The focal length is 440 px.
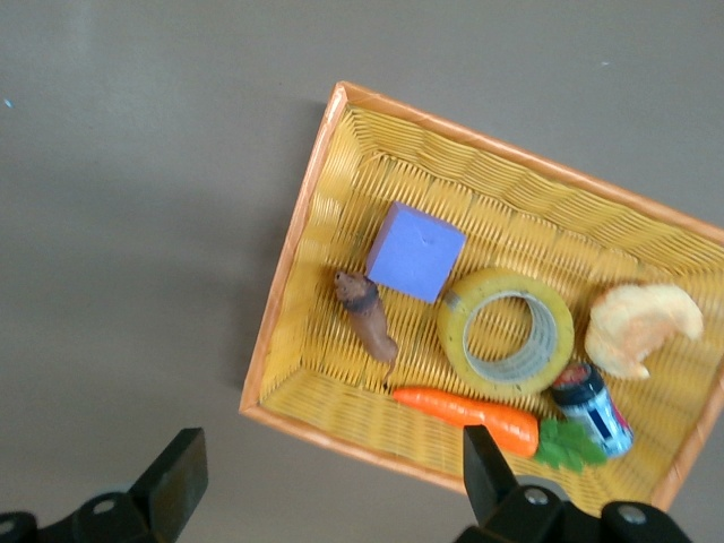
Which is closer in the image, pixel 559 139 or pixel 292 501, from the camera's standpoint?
pixel 559 139

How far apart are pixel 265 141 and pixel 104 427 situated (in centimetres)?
32.7

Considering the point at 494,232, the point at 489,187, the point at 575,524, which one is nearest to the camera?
the point at 575,524

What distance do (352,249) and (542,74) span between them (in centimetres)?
23.3

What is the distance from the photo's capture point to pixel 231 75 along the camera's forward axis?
0.39 meters

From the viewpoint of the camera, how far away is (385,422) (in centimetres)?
40.7

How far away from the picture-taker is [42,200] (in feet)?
1.33

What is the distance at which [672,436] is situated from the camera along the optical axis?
1.287ft

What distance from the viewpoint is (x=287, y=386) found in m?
0.40

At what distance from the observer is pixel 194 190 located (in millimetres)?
404

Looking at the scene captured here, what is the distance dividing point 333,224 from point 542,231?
195 millimetres

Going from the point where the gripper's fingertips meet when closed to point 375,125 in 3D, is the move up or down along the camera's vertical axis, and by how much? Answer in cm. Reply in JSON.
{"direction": "up", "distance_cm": 17.7}

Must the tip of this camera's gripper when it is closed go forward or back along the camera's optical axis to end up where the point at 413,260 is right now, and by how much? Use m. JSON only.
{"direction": "forward", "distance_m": 0.187}

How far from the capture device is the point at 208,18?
0.38m

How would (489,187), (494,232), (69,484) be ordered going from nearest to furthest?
1. (489,187)
2. (494,232)
3. (69,484)

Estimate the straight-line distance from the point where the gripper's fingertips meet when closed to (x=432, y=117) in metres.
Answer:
0.25

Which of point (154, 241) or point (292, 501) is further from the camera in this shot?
point (292, 501)

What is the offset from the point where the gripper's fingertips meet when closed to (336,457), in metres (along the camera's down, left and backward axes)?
(0.128, 0.018, -0.282)

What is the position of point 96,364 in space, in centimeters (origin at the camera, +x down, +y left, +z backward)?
(9.0, 26.5, -42.9)

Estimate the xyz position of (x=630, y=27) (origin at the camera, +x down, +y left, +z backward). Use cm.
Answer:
(-21.8, -23.7, -38.5)

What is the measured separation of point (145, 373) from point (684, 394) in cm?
50.7

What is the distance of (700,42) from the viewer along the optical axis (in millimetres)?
388

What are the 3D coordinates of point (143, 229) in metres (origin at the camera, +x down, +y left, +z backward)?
(-0.042, 0.208, -0.410)

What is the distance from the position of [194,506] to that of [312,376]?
0.28m

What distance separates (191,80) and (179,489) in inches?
14.46

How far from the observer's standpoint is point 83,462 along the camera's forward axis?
0.44 metres

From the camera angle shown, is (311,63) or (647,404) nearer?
(311,63)
